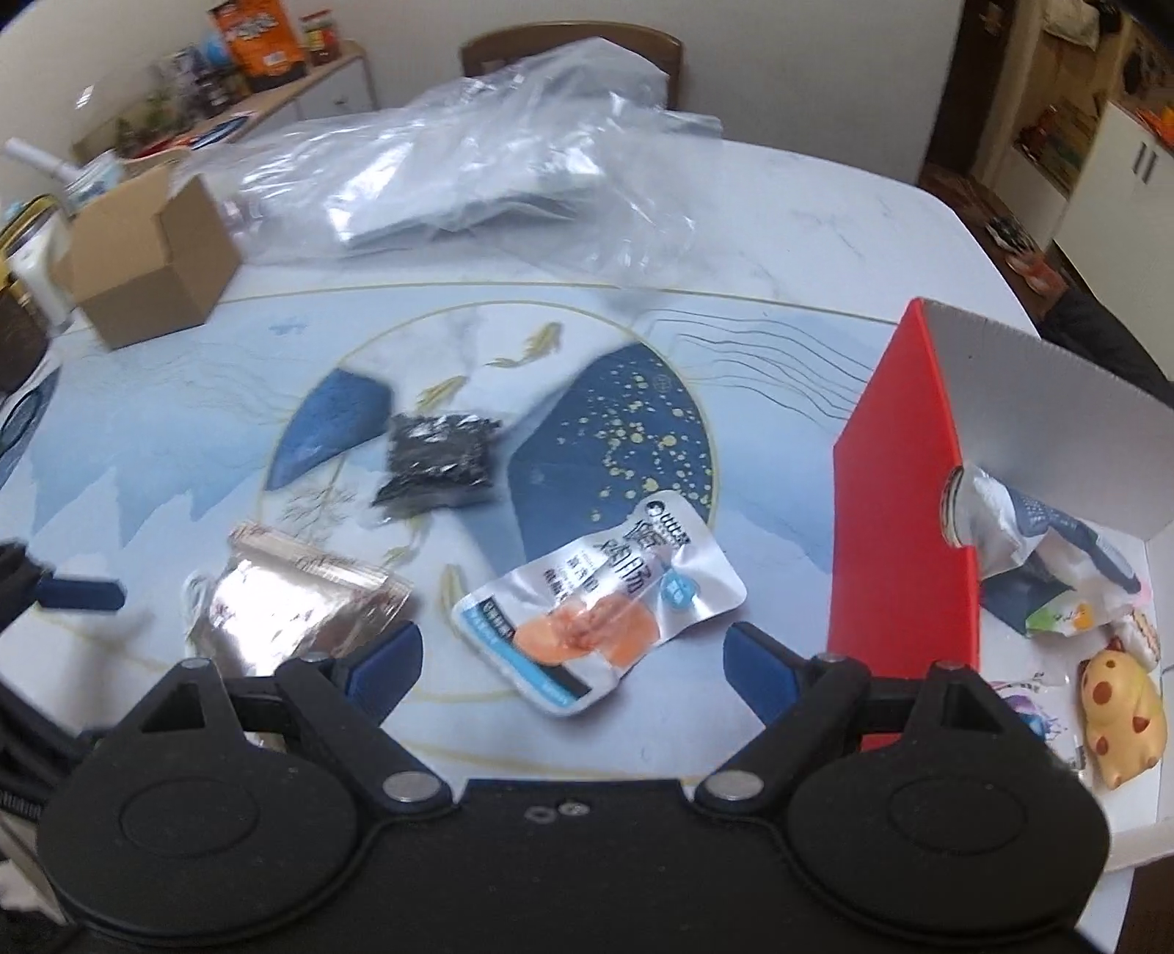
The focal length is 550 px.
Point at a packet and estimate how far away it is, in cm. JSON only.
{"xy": [564, 624], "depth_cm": 22.1}
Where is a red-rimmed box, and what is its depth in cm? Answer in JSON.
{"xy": [972, 389], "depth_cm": 20.8}
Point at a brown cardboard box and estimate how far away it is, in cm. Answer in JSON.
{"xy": [148, 266], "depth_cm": 30.3}
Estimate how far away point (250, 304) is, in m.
0.371
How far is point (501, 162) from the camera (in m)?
0.310
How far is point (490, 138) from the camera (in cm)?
30.7
